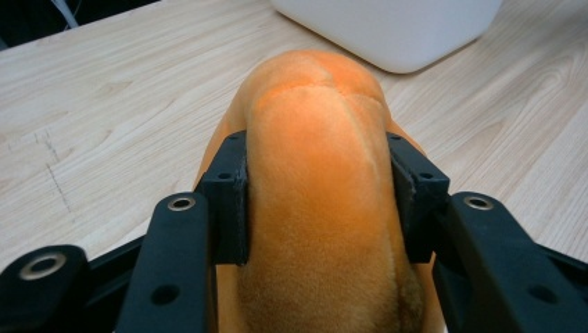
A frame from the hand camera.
Depth-wise, which is further back, the white bin seen at x=387, y=32 or the pumpkin seen at x=319, y=201?
(A) the pumpkin (B) the white bin
=> B
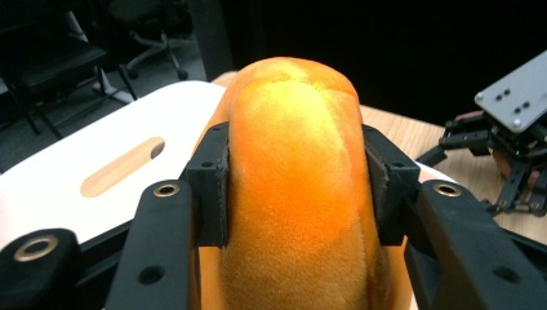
Depth-wise, which is further back, the spot at pixel x=127, y=25 or the toy seen at x=297, y=129?
(A) the spot at pixel x=127, y=25 (B) the toy seen at x=297, y=129
=> A
